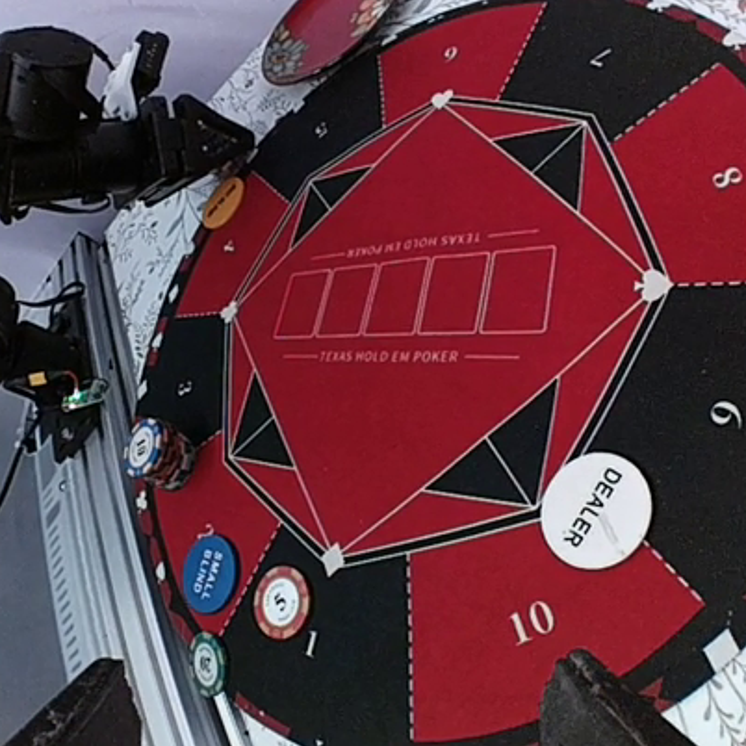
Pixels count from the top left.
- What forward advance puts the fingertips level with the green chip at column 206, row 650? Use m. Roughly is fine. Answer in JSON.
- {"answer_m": 0.18}
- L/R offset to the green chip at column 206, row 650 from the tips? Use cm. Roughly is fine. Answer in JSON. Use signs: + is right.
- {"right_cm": -7}
